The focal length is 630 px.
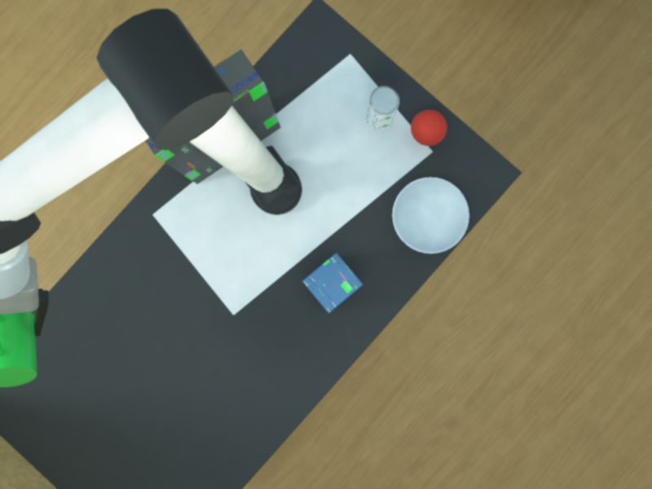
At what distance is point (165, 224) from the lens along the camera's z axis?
1.24 m

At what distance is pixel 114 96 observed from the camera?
0.51m

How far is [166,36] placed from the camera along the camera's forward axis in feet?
1.58

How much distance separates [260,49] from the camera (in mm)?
1992

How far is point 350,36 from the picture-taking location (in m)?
1.25

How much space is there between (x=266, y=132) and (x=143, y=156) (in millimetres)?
901

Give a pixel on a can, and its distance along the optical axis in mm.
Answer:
[382, 108], 1106 mm

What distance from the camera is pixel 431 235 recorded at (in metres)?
1.22

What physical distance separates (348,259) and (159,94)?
0.79 metres

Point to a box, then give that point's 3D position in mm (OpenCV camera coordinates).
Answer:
[332,283], at (11, 64, 1039)

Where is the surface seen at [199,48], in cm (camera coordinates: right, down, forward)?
(-10.2, -15.8, 50.6)

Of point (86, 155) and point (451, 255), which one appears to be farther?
point (451, 255)

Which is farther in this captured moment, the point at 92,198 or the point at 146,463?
the point at 92,198

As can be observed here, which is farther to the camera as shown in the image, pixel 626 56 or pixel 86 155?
pixel 626 56

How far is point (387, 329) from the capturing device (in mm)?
1936

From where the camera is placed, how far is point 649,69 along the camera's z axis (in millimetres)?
1965

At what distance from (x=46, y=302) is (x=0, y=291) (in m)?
0.10

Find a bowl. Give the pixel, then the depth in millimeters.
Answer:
(430, 215), 1225 millimeters

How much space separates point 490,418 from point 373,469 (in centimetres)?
38.7

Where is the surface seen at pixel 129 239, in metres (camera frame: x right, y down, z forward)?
(-0.386, -0.010, 1.238)
